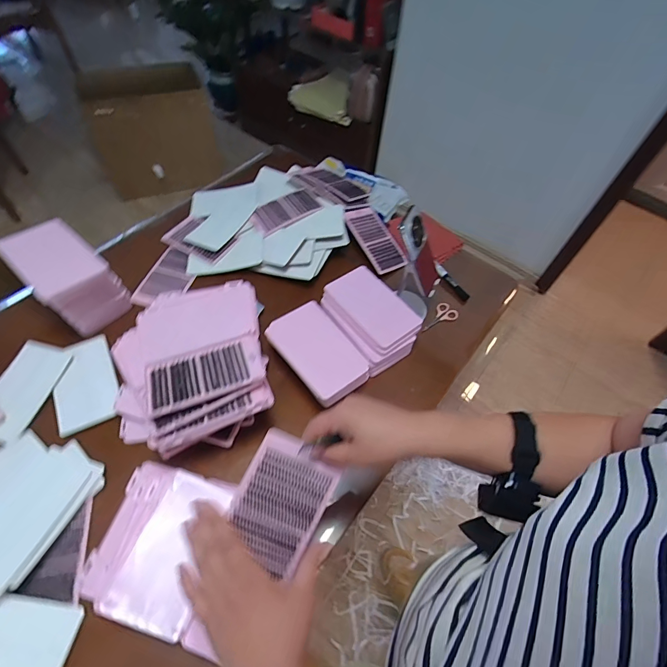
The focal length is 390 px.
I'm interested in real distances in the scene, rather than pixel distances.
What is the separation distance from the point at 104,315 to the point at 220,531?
583mm

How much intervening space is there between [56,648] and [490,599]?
1.839 ft

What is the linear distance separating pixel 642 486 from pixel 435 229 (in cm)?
77.2

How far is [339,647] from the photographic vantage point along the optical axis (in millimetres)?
1164

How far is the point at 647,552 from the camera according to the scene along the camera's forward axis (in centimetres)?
23.3

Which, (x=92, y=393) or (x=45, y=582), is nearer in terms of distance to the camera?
(x=45, y=582)

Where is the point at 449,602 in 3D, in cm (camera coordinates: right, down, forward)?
(10.3, 24.0, 34.7)

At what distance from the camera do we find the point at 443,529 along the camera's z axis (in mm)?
1367

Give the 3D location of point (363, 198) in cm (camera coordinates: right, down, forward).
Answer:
(7.7, -34.3, 98.8)

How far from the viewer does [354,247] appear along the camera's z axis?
2.967 ft

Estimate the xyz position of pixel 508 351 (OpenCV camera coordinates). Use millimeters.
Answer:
(811, 83, 1807)

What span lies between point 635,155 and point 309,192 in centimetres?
130.3

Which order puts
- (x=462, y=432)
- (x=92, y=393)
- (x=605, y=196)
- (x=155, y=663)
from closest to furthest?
(x=462, y=432) < (x=155, y=663) < (x=92, y=393) < (x=605, y=196)

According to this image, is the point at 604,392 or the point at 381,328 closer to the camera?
the point at 381,328

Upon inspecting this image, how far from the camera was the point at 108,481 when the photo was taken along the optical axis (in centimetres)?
63.1

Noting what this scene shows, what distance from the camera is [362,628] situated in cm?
119.3

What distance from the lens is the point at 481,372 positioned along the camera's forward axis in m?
1.819

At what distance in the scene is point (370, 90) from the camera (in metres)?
1.863

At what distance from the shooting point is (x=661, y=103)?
1226 mm

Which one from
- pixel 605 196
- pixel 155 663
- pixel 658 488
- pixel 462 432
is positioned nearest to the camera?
pixel 658 488

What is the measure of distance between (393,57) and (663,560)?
200.6cm

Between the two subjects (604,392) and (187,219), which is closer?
(187,219)

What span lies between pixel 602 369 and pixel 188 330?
186.3cm
